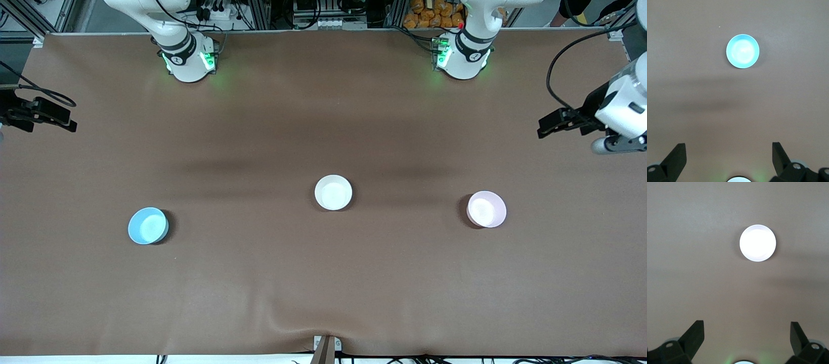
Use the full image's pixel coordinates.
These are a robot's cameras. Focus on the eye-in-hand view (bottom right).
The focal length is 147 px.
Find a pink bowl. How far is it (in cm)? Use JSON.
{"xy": [757, 243], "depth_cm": 51.9}
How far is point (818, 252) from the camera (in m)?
0.529
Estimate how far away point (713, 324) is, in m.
0.617
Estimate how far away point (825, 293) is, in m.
0.566
